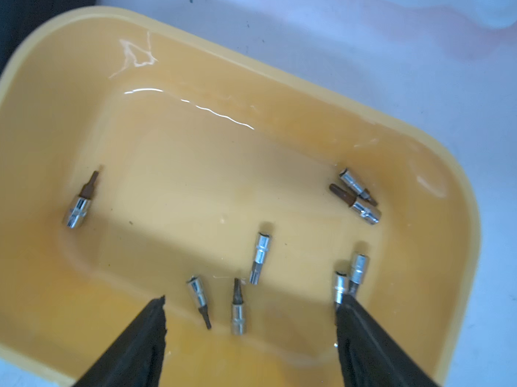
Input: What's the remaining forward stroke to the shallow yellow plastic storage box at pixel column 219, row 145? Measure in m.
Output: 0.105
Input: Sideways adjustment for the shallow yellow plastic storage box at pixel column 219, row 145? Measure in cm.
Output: left by 2.3
